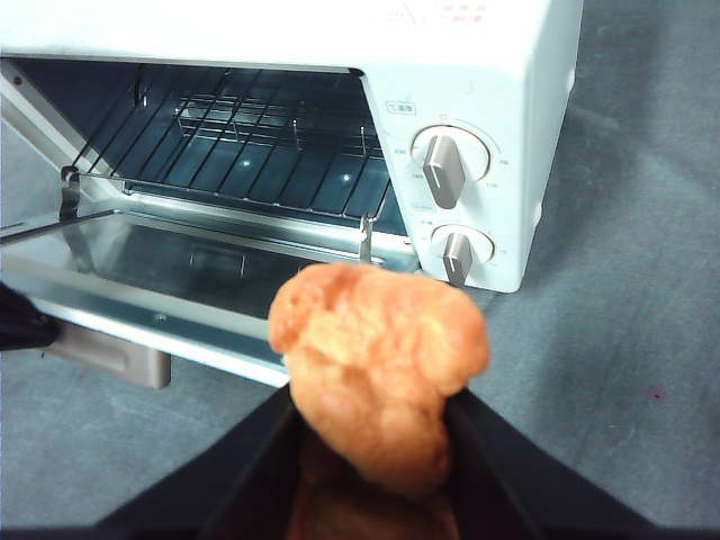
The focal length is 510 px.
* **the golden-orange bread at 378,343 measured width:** 3.6 centimeters
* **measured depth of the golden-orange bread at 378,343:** 9.5 centimeters
